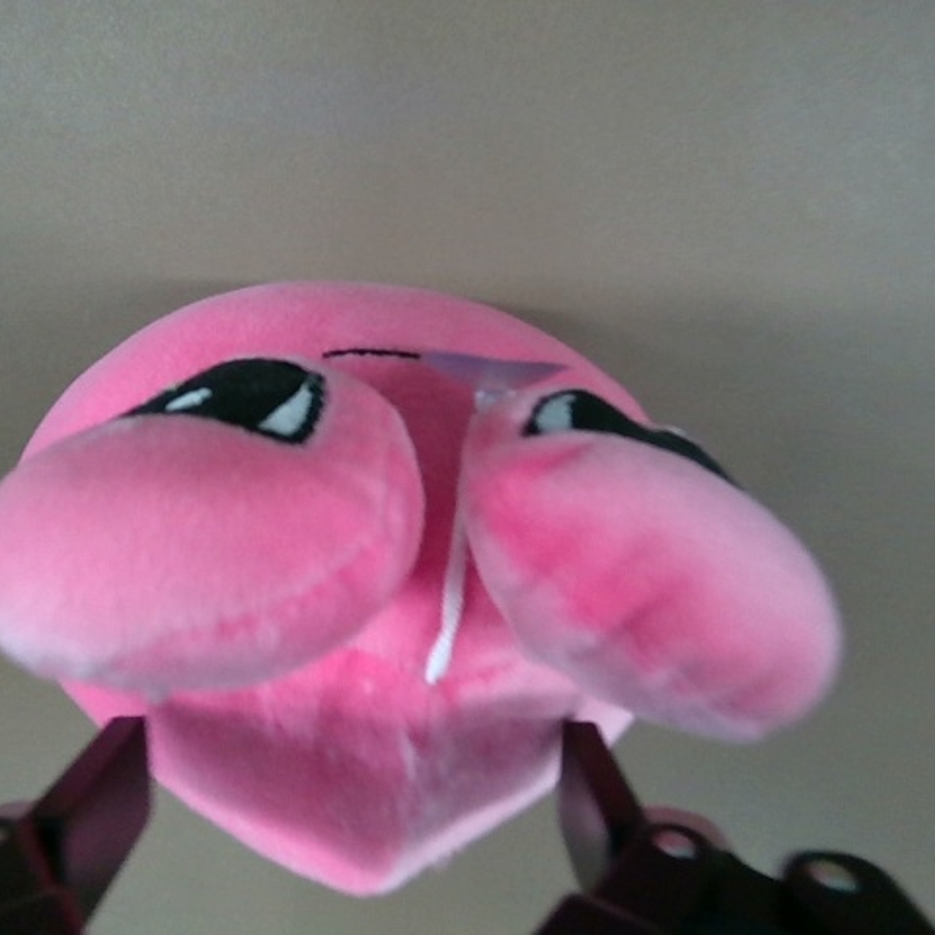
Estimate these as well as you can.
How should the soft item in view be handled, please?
Gently, with a light squeeze.
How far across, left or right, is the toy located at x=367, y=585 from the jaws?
Right 5 mm
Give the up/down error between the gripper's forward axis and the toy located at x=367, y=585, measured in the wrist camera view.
Up 56 mm
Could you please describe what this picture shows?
A pink plush toy with black and white eyes lies against a plain greyish-brown surface, with dark gripper jaws reaching in at the bottom of the view.
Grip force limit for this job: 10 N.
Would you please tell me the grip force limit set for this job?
10 N
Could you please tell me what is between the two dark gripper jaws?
The lower part of the pink plush toy.
